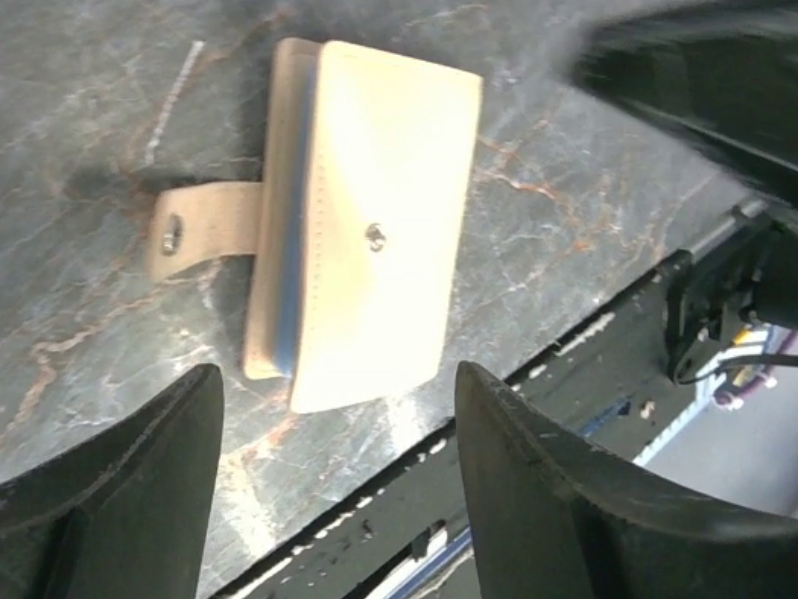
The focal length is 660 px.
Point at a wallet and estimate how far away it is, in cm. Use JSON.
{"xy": [345, 222], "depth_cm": 18.7}
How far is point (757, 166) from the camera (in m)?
0.125
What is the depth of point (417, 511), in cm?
28.7
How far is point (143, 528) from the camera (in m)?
0.089
